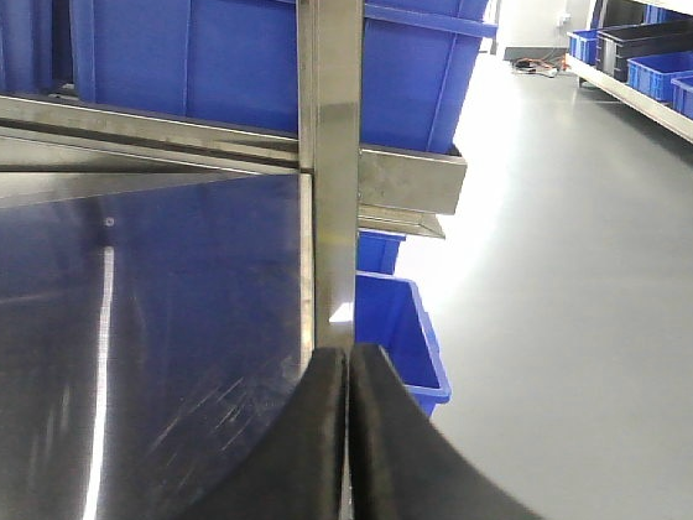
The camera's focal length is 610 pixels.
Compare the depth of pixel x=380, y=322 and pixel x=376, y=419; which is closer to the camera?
pixel x=376, y=419
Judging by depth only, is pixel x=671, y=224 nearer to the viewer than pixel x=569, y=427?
no
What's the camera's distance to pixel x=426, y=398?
1.0 m
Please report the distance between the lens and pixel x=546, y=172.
2.9 m
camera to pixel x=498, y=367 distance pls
1.6 m
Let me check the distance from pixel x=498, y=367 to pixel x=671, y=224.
1.3 m
